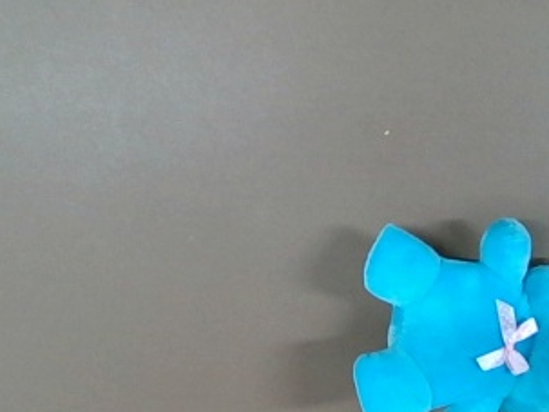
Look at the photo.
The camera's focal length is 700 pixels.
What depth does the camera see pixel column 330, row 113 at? 537 millimetres
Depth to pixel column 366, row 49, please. 531 millimetres
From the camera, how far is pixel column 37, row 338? 566 millimetres
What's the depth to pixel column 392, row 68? 531 millimetres
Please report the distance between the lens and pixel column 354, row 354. 574 millimetres
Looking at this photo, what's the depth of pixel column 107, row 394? 568 millimetres
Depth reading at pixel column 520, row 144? 528 millimetres
